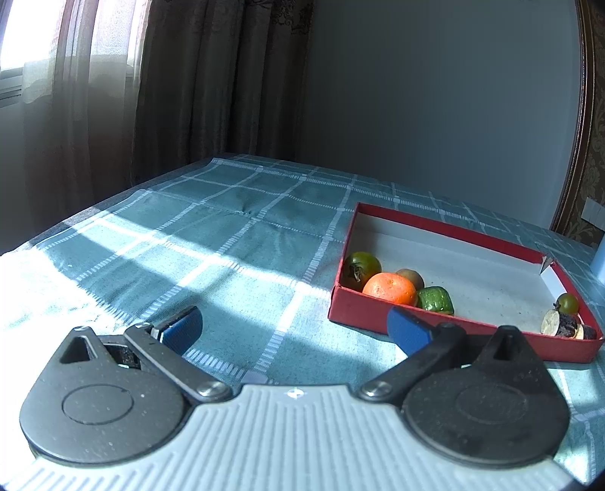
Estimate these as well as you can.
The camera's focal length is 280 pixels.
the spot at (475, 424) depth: 40 mm
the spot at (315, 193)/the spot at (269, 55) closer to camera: the spot at (315, 193)
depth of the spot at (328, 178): 583 mm
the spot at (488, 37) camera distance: 726 mm
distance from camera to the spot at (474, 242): 326 mm
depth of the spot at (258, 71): 896 mm
